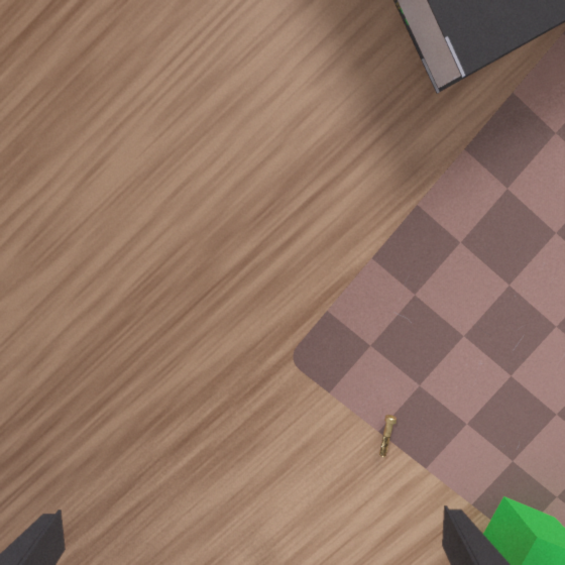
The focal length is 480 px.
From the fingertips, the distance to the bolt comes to 14.1 centimeters.
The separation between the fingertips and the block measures 18.5 centimeters.
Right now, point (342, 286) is 14.0 centimeters from the gripper tips.
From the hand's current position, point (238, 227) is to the left.
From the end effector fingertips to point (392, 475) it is 15.6 centimeters.
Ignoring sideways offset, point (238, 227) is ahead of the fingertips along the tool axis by 12.5 centimeters.
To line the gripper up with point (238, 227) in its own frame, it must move 7.6 centimeters up.
